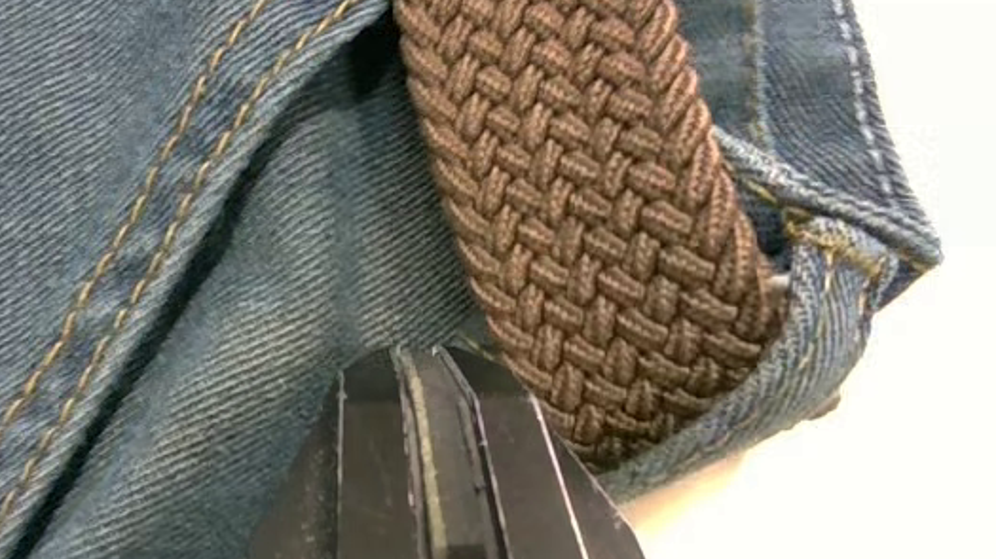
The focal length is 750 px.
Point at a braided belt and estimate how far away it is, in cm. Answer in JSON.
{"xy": [617, 266], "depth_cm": 8.5}
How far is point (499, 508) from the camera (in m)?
0.063
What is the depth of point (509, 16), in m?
0.085
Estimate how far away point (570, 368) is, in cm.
8.7
